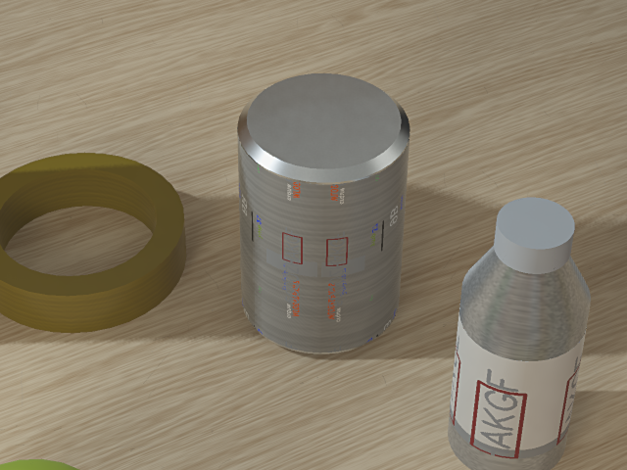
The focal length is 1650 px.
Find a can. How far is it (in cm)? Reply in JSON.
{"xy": [321, 211], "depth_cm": 69.0}
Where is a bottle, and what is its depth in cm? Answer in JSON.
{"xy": [519, 343], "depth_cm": 64.4}
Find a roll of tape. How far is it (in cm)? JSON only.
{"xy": [105, 288], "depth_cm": 75.0}
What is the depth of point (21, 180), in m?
0.805
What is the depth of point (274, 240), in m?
0.710
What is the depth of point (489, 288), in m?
0.645
